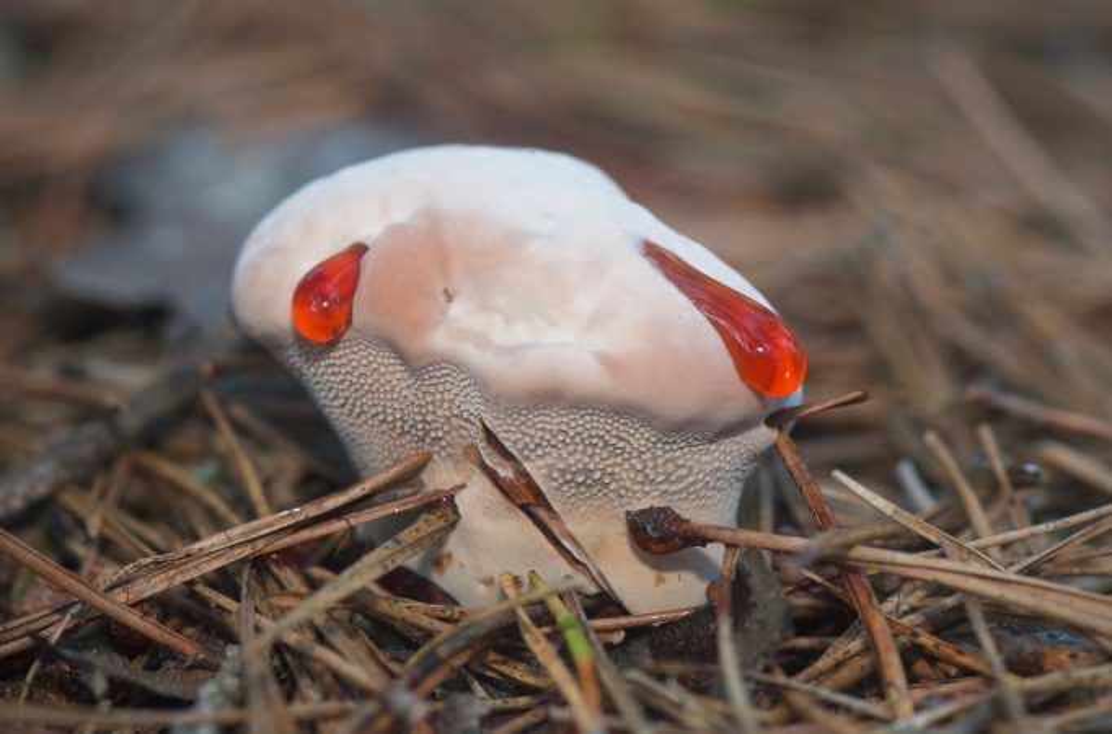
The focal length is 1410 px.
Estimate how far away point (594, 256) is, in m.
0.098
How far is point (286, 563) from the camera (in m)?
0.109
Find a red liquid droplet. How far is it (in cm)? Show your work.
Position in the image: (741, 327)
Edge pixels: (646, 242), (799, 384)
Size in the image = √((799 - 646)² + (384 - 242)²) = 209 px
Real size ≈ 1.5 cm
Depth = focal length × real size / size in the image = 1410 × 1.5 / 209 = 10.1 cm
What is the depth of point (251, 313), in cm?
10.6
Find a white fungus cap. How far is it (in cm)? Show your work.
Position in the image: (517, 346)
Edge pixels: (297, 194), (732, 498)
Size in the image = √((732 - 297)² + (498 - 194)²) = 531 px
Real size ≈ 3.8 cm
Depth = focal length × real size / size in the image = 1410 × 3.8 / 531 = 10.1 cm
